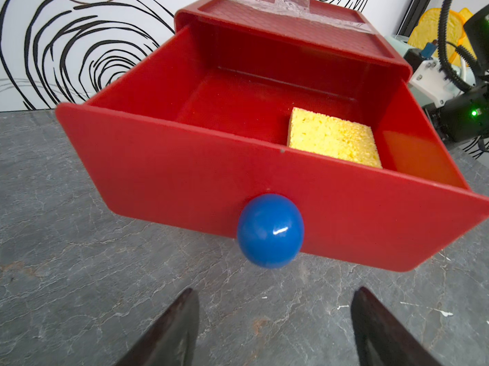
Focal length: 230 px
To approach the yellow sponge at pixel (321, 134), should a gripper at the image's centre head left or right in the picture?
right
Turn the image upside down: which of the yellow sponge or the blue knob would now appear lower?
the yellow sponge
